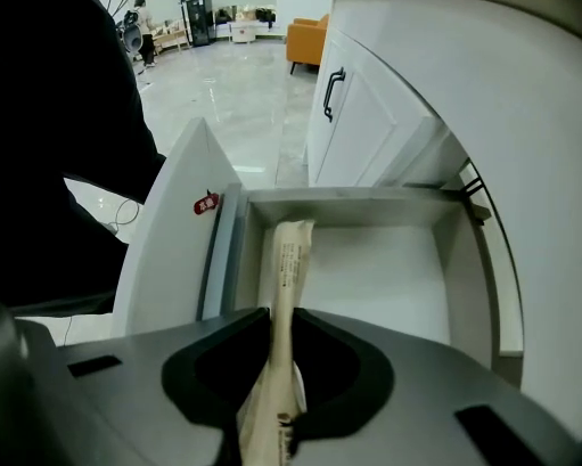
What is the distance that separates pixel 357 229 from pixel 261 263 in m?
0.107

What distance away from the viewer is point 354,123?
249mm

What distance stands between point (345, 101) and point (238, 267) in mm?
359

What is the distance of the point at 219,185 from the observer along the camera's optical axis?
0.133 meters

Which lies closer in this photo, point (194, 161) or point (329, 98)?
point (194, 161)

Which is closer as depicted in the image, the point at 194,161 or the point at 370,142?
the point at 194,161

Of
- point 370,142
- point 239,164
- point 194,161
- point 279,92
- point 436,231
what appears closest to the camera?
point 194,161

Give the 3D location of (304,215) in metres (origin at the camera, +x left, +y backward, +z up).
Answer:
(-0.013, -0.165, 0.017)

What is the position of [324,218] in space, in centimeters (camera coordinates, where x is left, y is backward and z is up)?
(-3.3, -16.8, 1.5)

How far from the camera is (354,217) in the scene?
0.165 metres

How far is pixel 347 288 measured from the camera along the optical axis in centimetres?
15.7

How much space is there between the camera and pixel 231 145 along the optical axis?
0.933 meters

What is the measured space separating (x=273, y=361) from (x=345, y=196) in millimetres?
135

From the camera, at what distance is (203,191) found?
11.4 cm

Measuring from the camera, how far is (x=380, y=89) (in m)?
0.160

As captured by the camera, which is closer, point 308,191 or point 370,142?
point 308,191

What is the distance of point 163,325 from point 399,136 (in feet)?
0.796

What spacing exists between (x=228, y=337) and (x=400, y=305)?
0.509 feet

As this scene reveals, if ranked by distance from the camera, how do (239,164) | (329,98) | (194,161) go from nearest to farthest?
1. (194,161)
2. (329,98)
3. (239,164)

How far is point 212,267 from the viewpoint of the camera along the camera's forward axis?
11.4cm

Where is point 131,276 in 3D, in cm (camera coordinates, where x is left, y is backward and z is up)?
(7.7, -6.3, -2.2)

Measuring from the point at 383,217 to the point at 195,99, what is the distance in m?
1.844

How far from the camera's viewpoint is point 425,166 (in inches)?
5.14
